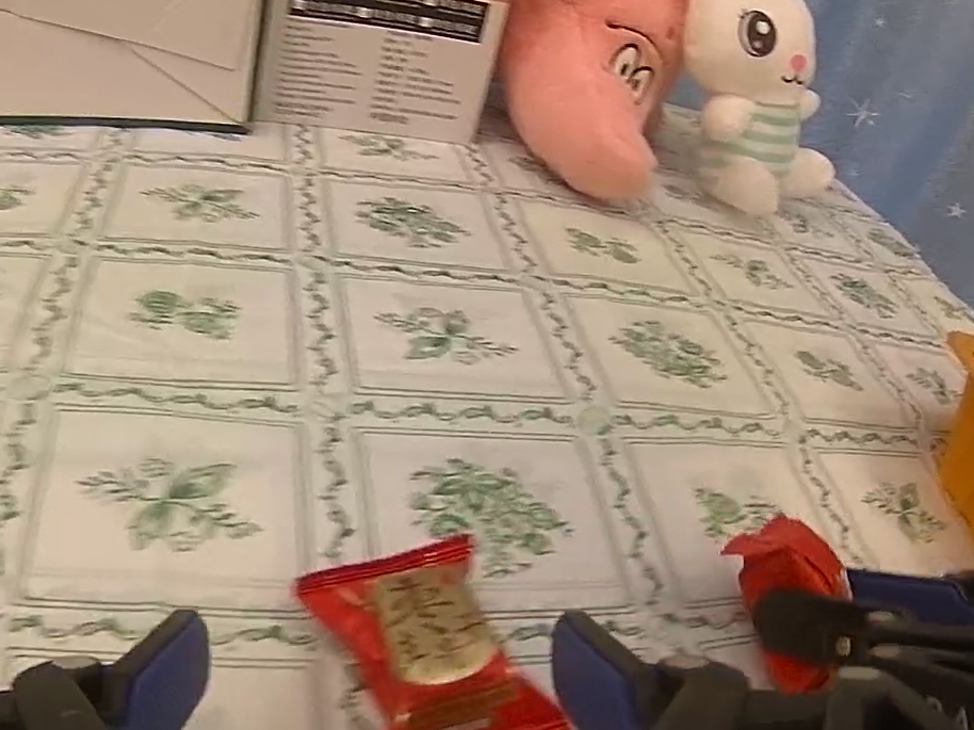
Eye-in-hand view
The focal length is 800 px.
> With the gripper fingers opening to 48 mm, is the gold label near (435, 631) too wide to fit between them? Return a boolean.
false
> which way must the white rabbit plush near (749, 49) travel sideways to end up centred in the photo?
left
> For a robot that picked up the gold label, which way would it carry it to reach the white rabbit plush near (749, 49), left or right in the frame?
right
